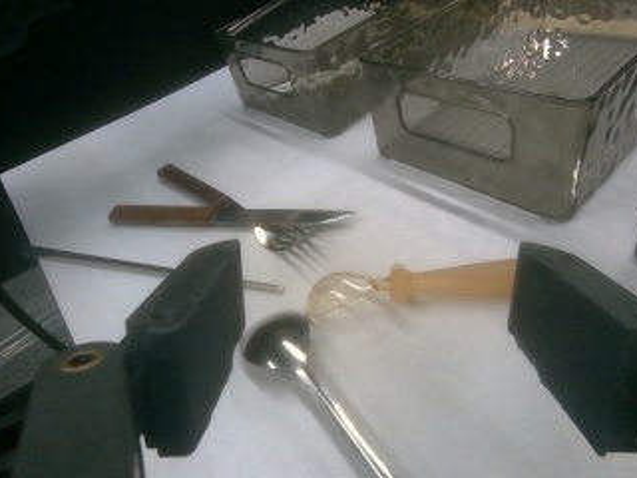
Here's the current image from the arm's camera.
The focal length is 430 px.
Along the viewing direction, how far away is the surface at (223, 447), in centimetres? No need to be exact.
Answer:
20 centimetres
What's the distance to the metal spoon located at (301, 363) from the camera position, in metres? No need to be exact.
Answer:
0.21 metres
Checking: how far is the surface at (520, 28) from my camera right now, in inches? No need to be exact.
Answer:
16 inches
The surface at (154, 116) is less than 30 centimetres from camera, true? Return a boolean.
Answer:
False
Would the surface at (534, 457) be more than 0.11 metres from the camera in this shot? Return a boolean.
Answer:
True
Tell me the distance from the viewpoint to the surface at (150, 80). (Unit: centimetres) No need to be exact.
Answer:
126 centimetres
